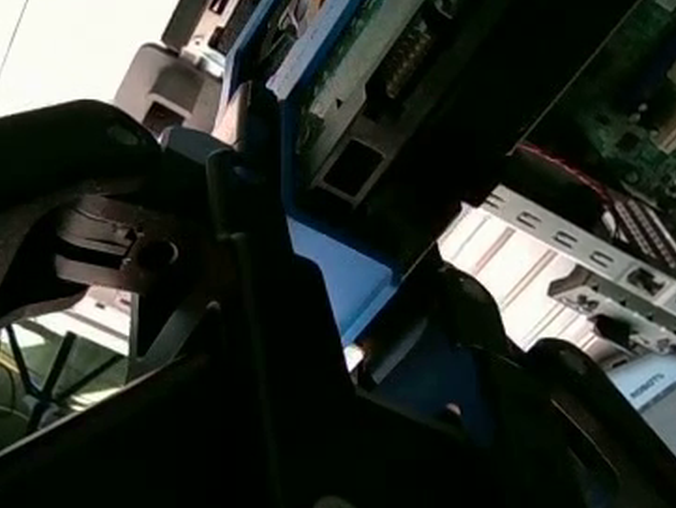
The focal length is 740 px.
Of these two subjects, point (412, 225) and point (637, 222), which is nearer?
point (412, 225)

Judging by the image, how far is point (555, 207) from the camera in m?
0.358

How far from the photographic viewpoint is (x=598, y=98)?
48.9cm

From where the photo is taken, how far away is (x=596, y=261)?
37.1cm

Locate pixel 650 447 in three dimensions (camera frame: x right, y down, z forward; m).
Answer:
(0.047, 0.029, 0.119)

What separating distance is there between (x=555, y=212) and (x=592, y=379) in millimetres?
239

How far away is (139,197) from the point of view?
0.343ft

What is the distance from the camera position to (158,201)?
10.6 cm

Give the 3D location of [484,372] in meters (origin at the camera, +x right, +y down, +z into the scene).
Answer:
(0.020, 0.016, 0.107)

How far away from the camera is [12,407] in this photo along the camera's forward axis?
6.060 feet

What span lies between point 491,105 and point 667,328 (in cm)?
37.2

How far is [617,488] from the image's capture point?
0.115 meters

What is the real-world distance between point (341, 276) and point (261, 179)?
1.00 inches

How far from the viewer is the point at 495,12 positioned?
0.114 meters

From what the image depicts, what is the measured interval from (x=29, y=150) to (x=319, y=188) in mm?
53

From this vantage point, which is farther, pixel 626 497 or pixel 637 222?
pixel 637 222

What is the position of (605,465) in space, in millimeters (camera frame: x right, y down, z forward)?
(40, 32, 117)

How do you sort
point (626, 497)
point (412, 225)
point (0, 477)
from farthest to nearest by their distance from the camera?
point (412, 225) > point (626, 497) > point (0, 477)

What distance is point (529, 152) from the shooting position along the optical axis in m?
0.343

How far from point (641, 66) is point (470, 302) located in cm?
40.4

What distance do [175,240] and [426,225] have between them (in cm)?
4.7

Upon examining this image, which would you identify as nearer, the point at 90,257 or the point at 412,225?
the point at 90,257

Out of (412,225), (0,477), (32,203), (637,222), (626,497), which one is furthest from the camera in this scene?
(637,222)
